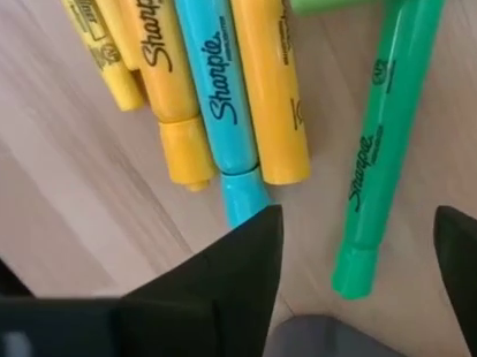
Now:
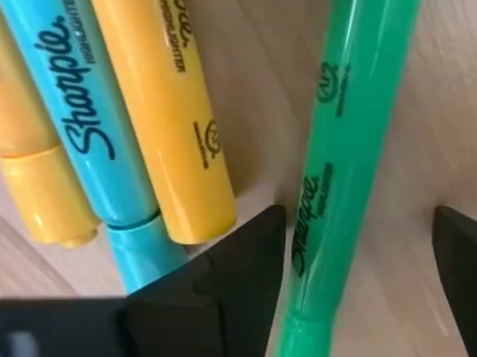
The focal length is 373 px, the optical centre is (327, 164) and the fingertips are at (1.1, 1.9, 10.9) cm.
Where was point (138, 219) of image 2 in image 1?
[244, 168]
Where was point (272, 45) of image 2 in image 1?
[339, 49]
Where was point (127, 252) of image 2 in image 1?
[233, 192]
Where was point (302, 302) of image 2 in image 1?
[355, 233]
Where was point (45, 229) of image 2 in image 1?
[181, 174]
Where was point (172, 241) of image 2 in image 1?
[265, 184]
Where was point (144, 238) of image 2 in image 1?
[246, 183]
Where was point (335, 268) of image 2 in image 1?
[380, 210]
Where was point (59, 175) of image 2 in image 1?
[195, 136]
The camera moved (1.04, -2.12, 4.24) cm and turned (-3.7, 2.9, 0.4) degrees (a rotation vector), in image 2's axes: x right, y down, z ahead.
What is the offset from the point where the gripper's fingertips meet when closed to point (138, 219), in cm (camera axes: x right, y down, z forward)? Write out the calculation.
Same point in image 1: (244, 168)
Lens distortion: small
Corrected for the turn = (244, 168) rotated by (3.7, -2.9, -0.4) degrees = (224, 144)
Parallax in x = 224 - 138 = 86 px
Pixels from centre = 224 - 327 = -103 px
Depth = (focal length * move right - pixels from centre * move ahead) / parallax = (373 * 1.04 - (-103) * 4.24) / 86 = (387.92 - (-436.72)) / 86 = 824.64 / 86 = 9.6 cm
Right of the camera = (x - centre x) * depth / focal length = (138 - 327) * 9.6 / 373 = -4.9 cm
Down from the camera = (y - centre y) * depth / focal length = (219 - 164) * 9.6 / 373 = 1.4 cm
Offset = (right, down, depth) - fingertips = (-4.9, 1.4, 9.6) - (1.1, 1.9, 10.9) = (-6.0, -0.5, -1.3) cm
If I closed now, would that point be between the fingertips? no
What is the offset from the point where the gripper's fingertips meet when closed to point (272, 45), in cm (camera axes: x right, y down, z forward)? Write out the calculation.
Same point in image 1: (339, 49)
Lens distortion: small
Corrected for the turn = (339, 49) rotated by (3.7, -2.9, -0.4) degrees = (319, 22)
Parallax in x = 319 - 272 = 47 px
Pixels from centre = 319 - 327 = -8 px
Depth = (focal length * move right - pixels from centre * move ahead) / parallax = (373 * 1.04 - (-8) * 4.24) / 47 = (387.92 - (-33.92)) / 47 = 421.84 / 47 = 9.0 cm
Right of the camera = (x - centre x) * depth / focal length = (272 - 327) * 9.0 / 373 = -1.3 cm
Down from the camera = (y - centre y) * depth / focal length = (45 - 164) * 9.0 / 373 = -2.9 cm
Offset = (right, down, depth) - fingertips = (-1.3, -2.9, 9.0) - (1.1, 1.9, 10.9) = (-2.4, -4.8, -1.9) cm
If I closed now, would that point be between the fingertips? no
